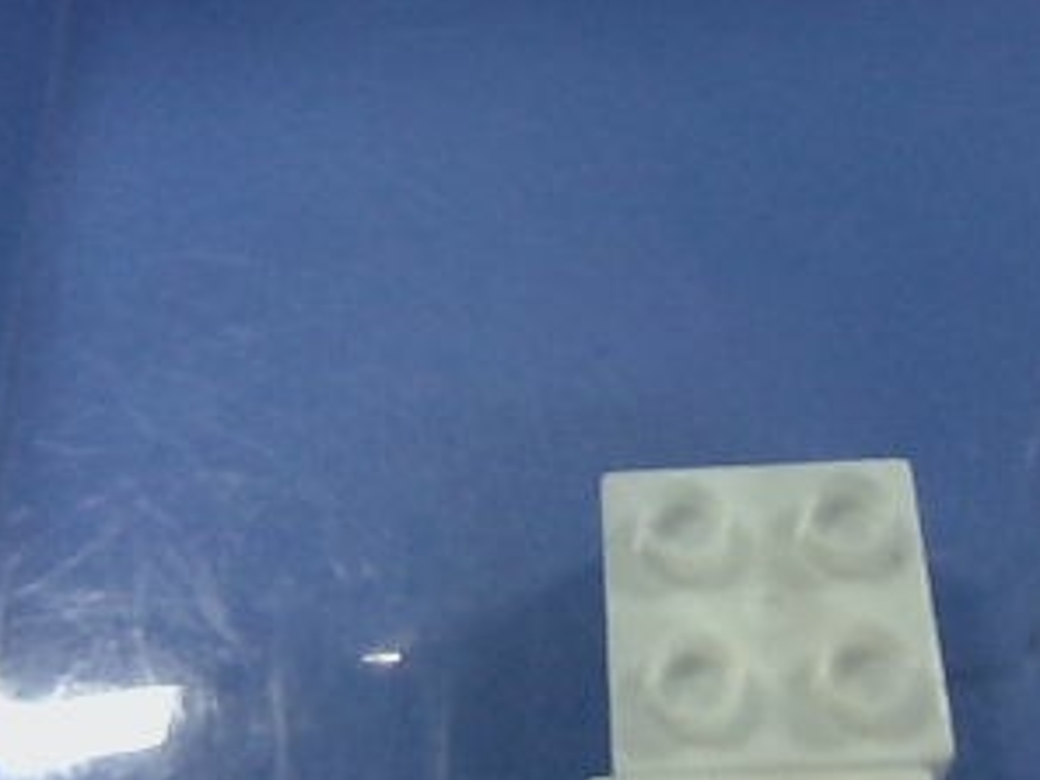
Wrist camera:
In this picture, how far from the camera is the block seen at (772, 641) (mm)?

157 mm.

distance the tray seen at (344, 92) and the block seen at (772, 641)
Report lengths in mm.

105 mm.

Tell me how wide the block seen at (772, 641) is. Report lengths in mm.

32 mm.

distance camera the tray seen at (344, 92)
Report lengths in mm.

220 mm.

